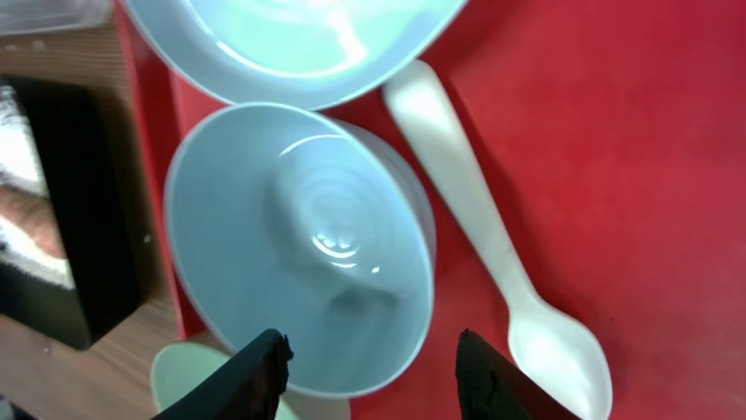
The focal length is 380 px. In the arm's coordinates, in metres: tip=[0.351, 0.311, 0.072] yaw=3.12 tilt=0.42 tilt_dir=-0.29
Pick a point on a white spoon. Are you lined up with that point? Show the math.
White spoon: at (490, 250)
Where the gripper would land: (442, 237)
Offset right in the picture: about 0.020 m
Offset up in the picture: about 0.001 m
Picture right, in the arm's axes = (cos(yaw), sin(yaw)) = (cos(3.12), sin(3.12)) = (-1.000, 0.022)
Picture up, in the arm's axes = (-sin(yaw), cos(yaw)) = (-0.022, -1.000)
Move = offset right * picture right + offset up * picture up = 0.020 * (-1.000, 0.022) + 0.001 * (-0.022, -1.000) = (-0.020, -0.001) m
New position = tip + move = (0.351, 0.311) + (-0.020, -0.001) = (0.331, 0.310) m
Length of the move = sqrt((-0.020)^2 + (-0.001)^2) = 0.02002 m
Lined up (within 0.02 m)? 0.02002 >= 0.02, so no
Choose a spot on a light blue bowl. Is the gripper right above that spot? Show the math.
Light blue bowl: at (297, 238)
Where the gripper would land: (442, 237)
Offset right in the picture: about -0.075 m
Offset up in the picture: about -0.014 m
Picture right, in the arm's axes = (cos(yaw), sin(yaw)) = (cos(3.12), sin(3.12)) = (-1.000, 0.022)
Picture up, in the arm's axes = (-sin(yaw), cos(yaw)) = (-0.022, -1.000)
Move = offset right * picture right + offset up * picture up = -0.075 * (-1.000, 0.022) + (-0.014) * (-0.022, -1.000) = (0.075, 0.012) m
New position = tip + move = (0.351, 0.311) + (0.075, 0.012) = (0.426, 0.323) m
Length of the move = sqrt(0.075^2 + 0.012^2) = 0.076 m
Lined up (within 0.02 m)? 0.076 >= 0.02, so no
